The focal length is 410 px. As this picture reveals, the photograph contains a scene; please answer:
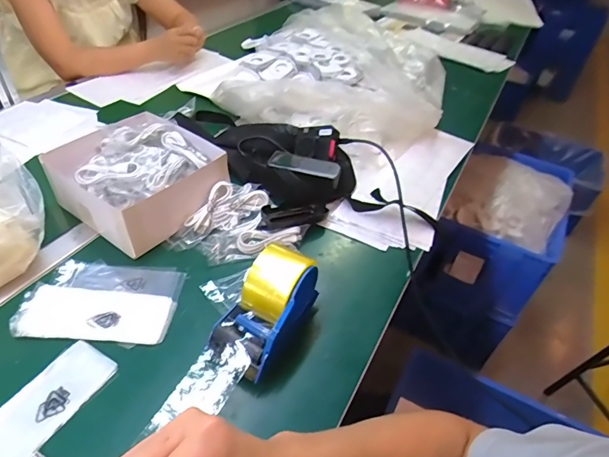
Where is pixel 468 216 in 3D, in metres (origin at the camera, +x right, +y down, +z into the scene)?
(0.479, -0.036, 1.204)

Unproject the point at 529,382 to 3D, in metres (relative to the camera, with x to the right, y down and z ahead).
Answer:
(0.778, 0.533, 1.423)

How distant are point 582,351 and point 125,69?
5.645 feet

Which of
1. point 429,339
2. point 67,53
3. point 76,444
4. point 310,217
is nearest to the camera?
point 76,444

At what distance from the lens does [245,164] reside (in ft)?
2.505

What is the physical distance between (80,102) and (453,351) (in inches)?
50.97

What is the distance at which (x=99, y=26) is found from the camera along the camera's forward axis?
123.0 cm

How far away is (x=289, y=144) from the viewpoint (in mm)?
833

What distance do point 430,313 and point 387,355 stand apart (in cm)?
20.3

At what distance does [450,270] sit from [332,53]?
0.708 m

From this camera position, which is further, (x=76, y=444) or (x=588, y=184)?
(x=588, y=184)

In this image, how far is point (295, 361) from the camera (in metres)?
0.512

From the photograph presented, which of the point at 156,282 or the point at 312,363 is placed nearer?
the point at 312,363

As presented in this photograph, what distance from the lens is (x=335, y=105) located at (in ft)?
2.990

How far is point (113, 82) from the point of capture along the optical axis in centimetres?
102.2

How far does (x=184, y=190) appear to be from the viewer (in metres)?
0.649

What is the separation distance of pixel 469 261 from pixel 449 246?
0.074m

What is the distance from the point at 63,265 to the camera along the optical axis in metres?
0.575

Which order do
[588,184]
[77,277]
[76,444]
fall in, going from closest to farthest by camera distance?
[76,444]
[77,277]
[588,184]

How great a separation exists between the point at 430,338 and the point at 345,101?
0.861 m

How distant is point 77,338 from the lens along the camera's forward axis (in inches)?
19.75

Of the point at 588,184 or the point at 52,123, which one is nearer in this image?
the point at 52,123

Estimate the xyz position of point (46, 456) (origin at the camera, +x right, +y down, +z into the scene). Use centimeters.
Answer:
(-25.7, 22.7, 41.0)
